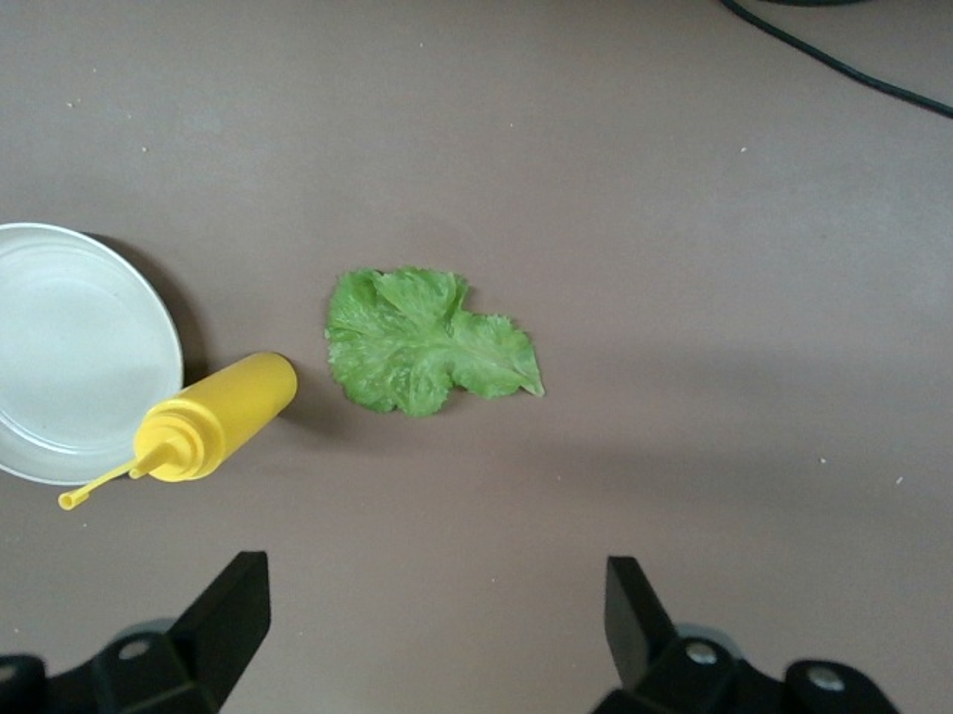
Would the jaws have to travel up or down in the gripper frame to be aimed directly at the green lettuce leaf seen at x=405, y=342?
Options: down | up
up
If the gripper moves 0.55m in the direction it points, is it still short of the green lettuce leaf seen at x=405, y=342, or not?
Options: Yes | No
No
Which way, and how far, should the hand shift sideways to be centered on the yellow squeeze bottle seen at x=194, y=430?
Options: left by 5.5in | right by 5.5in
left by 5.5in
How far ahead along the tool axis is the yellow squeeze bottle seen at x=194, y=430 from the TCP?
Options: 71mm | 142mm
142mm
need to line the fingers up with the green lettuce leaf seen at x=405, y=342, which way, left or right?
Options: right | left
left
